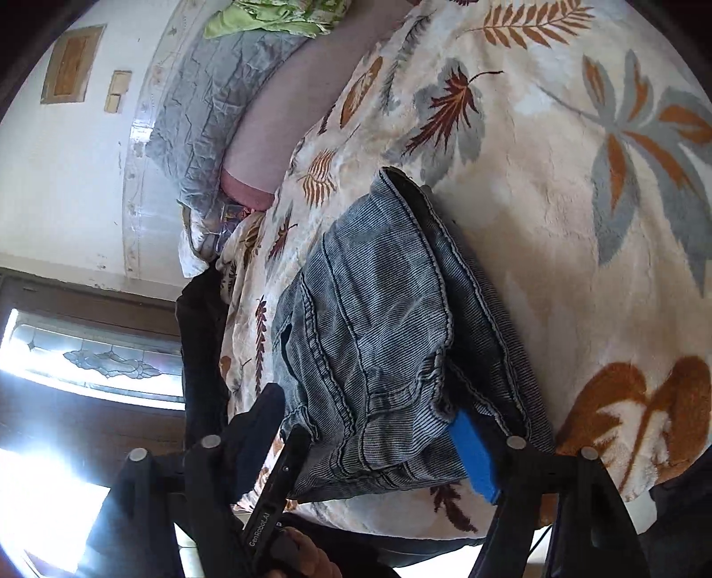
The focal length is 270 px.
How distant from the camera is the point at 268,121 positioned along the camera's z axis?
1.640ft

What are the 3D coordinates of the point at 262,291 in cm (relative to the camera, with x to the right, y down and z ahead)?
(-19.8, -4.4, 52.5)

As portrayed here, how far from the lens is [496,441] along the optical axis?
0.247ft

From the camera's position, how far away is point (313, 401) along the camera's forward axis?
18.8 cm

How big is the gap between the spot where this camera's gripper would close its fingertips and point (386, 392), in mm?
23

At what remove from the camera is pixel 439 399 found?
10.6 centimetres

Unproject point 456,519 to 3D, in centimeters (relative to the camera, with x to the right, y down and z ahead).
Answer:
(6.4, 13.7, 13.6)

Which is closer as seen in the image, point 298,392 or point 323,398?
point 323,398

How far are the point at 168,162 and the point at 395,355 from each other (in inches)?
33.60

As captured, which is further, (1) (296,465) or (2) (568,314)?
(1) (296,465)

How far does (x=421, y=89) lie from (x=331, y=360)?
0.292 metres

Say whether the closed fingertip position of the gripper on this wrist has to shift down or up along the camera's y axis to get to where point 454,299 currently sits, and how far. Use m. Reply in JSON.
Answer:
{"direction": "up", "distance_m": 0.043}

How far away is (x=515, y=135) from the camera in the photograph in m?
0.132

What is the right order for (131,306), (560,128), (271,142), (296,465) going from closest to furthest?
(560,128) < (296,465) < (271,142) < (131,306)

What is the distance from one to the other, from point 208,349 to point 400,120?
0.721 m

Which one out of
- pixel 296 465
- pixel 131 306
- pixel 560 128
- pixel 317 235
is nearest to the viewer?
pixel 560 128

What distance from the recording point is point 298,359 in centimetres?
20.3

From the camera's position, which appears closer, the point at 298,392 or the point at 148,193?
the point at 298,392

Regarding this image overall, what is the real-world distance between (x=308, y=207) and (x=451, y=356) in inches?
14.33

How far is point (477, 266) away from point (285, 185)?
50.9 centimetres

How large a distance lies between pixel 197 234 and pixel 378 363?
0.824 m

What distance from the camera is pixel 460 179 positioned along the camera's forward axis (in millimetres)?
173

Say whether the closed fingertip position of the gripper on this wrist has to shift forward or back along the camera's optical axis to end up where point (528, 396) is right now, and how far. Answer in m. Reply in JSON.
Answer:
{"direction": "back", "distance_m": 0.025}

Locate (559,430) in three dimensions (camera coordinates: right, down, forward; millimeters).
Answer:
(97, 57, 99)

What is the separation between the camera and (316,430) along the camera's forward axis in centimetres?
19.3

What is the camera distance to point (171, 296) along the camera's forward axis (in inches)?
49.01

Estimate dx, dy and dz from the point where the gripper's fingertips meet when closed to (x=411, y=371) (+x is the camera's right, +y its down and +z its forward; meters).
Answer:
(0.025, -0.007, 0.007)
